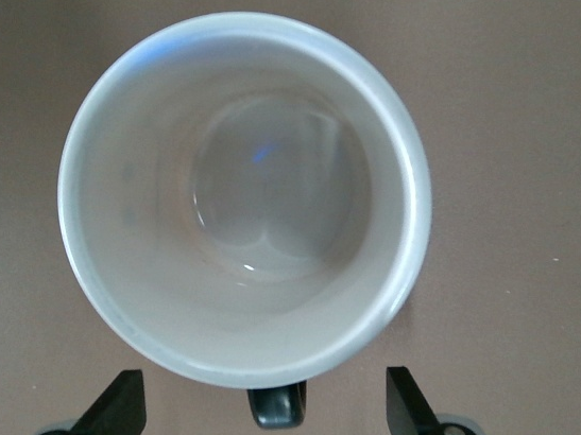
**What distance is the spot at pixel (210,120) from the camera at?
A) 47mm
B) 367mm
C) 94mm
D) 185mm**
D) 185mm

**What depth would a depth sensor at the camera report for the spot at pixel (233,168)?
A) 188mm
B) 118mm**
A) 188mm

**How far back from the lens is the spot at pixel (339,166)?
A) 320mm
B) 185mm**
B) 185mm

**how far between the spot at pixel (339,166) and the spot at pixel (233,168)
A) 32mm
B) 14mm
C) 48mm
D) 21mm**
C) 48mm

